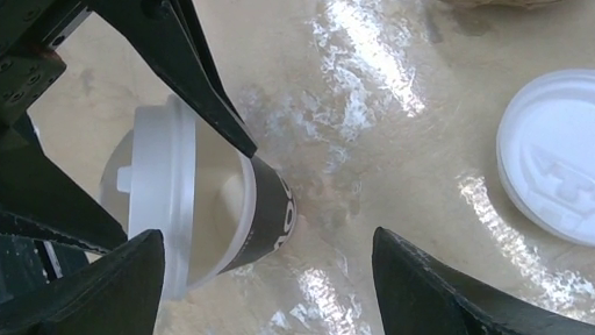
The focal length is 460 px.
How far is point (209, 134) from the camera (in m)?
0.180
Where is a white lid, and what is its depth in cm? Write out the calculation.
Pixel: (565, 141)
Opposite edges: (565, 71), (565, 237)
Size in the image = 237 − 71 = 166 px
Actual size ≈ 8.7 cm
Depth = focal length × actual size / size in the image = 460 × 8.7 / 166 = 24.1 cm
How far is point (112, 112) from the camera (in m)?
0.382
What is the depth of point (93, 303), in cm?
8.9
